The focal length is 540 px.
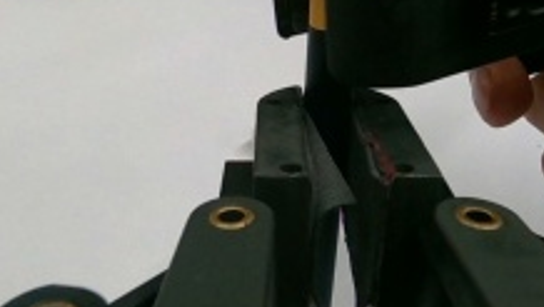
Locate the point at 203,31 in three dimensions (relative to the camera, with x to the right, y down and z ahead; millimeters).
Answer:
(-51, -92, 398)

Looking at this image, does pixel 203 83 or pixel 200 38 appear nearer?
pixel 203 83

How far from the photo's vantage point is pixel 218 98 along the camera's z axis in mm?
323

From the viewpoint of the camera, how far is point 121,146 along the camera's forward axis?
276mm

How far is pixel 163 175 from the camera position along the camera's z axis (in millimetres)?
260

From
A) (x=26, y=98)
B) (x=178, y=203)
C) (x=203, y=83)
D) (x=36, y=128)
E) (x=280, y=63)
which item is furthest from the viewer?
(x=280, y=63)

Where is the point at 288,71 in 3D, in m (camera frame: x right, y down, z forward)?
(0.011, -0.056, 0.361)

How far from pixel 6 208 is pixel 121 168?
0.05 meters

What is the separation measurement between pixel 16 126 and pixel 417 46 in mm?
258

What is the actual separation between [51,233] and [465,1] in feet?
0.65

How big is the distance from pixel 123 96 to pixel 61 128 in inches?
1.76

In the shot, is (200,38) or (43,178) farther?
(200,38)

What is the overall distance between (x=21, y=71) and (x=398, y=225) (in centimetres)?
30.8

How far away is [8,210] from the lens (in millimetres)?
232

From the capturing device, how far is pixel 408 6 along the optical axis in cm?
7.1

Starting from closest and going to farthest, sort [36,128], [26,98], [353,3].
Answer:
[353,3] < [36,128] < [26,98]

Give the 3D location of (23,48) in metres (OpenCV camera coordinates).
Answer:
(-0.163, -0.069, 0.347)

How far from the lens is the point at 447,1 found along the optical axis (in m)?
0.07

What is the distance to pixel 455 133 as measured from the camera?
1.052 ft

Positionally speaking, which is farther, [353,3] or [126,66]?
[126,66]

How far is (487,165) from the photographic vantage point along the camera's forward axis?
11.72 inches

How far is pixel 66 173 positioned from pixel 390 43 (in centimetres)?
21.5

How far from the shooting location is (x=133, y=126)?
29.2 centimetres
